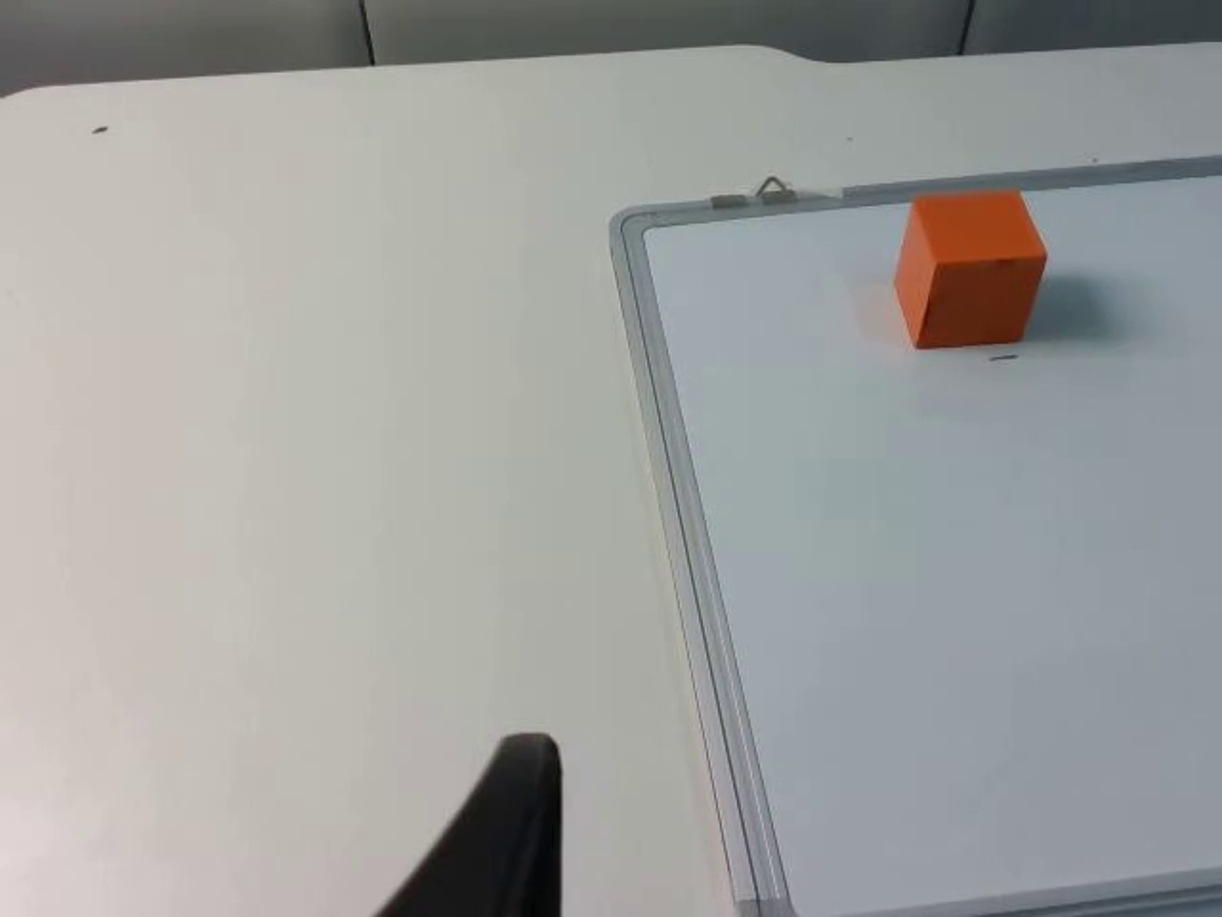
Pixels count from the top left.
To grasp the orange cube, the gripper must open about 2.6 inches.
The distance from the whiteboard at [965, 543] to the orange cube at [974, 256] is 5.0 inches.
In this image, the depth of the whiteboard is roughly 18.6 inches.
